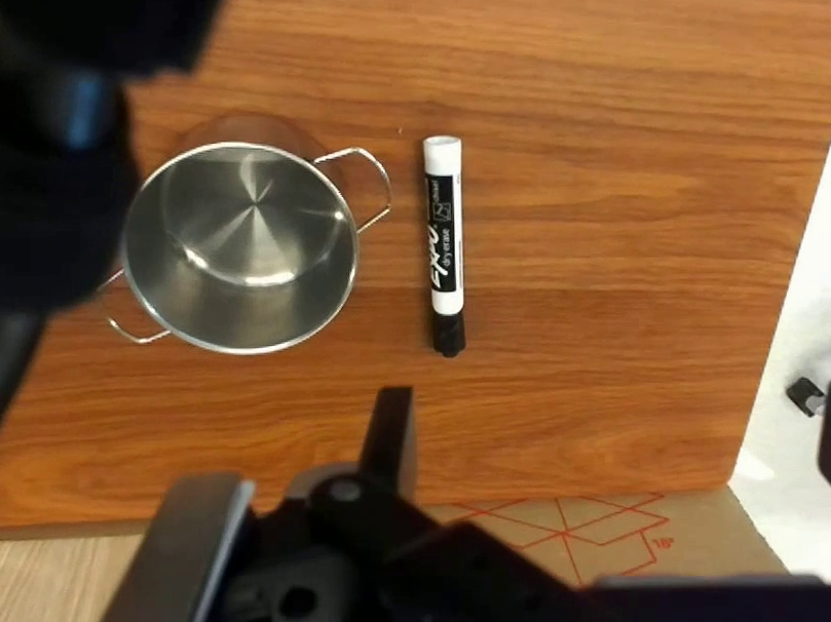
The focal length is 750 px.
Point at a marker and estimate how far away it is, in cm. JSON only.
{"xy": [446, 244], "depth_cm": 37.8}
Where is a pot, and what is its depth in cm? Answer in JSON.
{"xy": [243, 260], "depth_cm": 38.0}
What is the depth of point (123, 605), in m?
0.088
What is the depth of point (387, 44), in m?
0.348
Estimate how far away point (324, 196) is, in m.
0.372
